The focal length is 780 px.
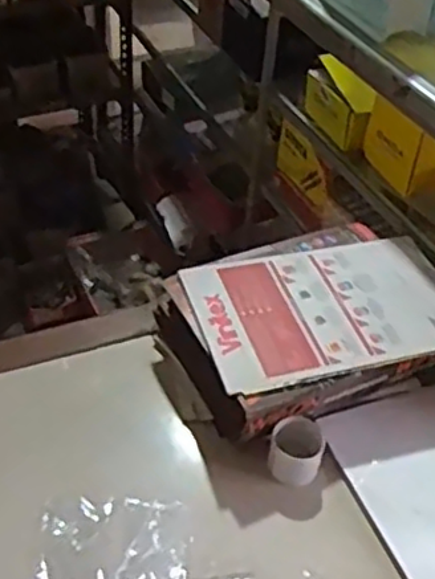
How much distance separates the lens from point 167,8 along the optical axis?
97.46 inches

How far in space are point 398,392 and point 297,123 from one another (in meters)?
0.704

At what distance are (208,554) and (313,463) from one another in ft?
0.527

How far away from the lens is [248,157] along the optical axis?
1.720 m

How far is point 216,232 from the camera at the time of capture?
73.38 inches

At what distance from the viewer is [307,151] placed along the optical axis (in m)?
1.552

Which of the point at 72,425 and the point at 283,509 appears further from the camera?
the point at 72,425

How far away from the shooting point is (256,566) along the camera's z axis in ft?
2.857

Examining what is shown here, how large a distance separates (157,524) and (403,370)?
0.362 metres

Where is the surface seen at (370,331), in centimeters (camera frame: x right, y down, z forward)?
(19.0, 5.2, 98.7)

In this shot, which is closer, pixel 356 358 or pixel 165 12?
pixel 356 358

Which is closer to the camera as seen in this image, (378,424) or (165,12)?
(378,424)

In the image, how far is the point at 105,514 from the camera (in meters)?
0.910

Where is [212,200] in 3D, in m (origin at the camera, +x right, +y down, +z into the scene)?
(-0.011, -0.213, 1.864)

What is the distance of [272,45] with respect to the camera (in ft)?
4.721

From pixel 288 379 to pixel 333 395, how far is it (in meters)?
0.074

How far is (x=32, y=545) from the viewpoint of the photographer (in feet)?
2.835

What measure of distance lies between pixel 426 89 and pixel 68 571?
735mm

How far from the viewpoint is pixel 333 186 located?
1450 millimetres

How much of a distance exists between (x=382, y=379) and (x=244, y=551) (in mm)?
276

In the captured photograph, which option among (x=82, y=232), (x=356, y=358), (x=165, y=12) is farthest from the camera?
(x=165, y=12)

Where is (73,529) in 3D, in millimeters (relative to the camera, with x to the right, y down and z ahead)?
(-157, 260, 880)

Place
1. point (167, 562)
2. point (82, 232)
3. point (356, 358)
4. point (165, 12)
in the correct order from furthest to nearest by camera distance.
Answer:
1. point (165, 12)
2. point (82, 232)
3. point (356, 358)
4. point (167, 562)
